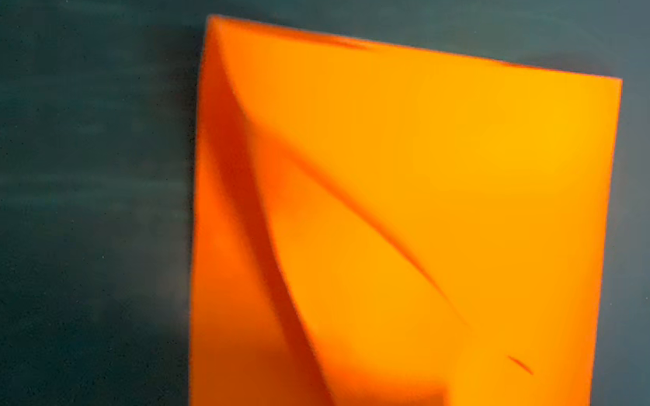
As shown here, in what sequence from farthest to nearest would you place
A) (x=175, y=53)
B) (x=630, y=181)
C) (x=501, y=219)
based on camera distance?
(x=630, y=181) → (x=501, y=219) → (x=175, y=53)

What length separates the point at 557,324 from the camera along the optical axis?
0.111m

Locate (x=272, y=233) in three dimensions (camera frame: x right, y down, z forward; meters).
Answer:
(-0.006, 0.003, 0.070)

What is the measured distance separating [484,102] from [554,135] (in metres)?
0.023

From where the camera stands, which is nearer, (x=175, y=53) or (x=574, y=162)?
(x=175, y=53)

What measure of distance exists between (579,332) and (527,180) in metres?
0.044

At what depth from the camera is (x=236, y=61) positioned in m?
0.064

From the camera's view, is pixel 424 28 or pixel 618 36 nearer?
pixel 424 28

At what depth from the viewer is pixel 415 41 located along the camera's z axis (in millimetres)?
78

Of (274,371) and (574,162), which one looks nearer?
(274,371)

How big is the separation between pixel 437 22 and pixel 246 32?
0.103 feet

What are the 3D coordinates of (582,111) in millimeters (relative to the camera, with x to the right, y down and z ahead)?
(56, -18, 102)

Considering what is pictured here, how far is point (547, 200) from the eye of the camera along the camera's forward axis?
0.332 feet

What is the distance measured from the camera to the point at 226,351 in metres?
0.072

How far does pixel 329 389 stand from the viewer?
3.15 inches

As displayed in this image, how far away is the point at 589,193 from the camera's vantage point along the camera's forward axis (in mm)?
109

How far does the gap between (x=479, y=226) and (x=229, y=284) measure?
1.76 inches

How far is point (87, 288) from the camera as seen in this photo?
0.064m

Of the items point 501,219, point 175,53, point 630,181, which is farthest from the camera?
point 630,181

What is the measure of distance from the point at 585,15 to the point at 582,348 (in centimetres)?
7.4

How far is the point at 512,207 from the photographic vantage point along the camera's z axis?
95 mm

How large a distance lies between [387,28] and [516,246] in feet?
0.161

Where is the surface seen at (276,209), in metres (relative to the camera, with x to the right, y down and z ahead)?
(-0.005, 0.001, 0.070)
